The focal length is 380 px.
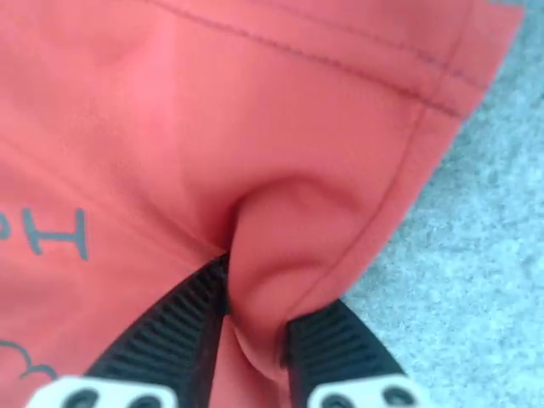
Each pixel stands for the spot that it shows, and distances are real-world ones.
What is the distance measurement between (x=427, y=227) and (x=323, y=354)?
6.4cm

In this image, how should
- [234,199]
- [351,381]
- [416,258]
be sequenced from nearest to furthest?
[351,381] → [234,199] → [416,258]

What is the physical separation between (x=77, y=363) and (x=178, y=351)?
76 mm

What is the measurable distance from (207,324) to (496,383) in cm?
12.7

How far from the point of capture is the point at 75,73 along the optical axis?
0.106 metres

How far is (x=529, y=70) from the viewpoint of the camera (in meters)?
0.114

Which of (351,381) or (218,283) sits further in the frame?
(218,283)

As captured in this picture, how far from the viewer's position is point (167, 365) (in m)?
0.084

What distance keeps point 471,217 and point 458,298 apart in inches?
1.26

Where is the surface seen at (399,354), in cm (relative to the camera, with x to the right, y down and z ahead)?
(4.6, 5.8, 14.9)

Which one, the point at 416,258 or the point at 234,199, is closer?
the point at 234,199

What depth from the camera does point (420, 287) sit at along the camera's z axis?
0.454 ft

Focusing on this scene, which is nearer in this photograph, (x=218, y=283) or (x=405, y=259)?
(x=218, y=283)

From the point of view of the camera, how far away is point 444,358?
15.0 cm

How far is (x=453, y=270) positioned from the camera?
0.137 m

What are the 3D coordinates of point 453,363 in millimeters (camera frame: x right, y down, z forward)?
(68, 62, 151)

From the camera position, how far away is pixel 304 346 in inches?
3.62

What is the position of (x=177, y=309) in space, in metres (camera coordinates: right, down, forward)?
(-0.027, 0.027, 0.100)

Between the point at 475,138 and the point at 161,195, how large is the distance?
0.324 feet

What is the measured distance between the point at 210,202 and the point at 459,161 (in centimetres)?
8.0

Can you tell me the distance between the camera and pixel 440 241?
0.133 metres

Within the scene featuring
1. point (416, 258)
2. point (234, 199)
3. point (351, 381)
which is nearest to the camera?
point (351, 381)

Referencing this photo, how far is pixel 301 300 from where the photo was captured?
0.107 metres
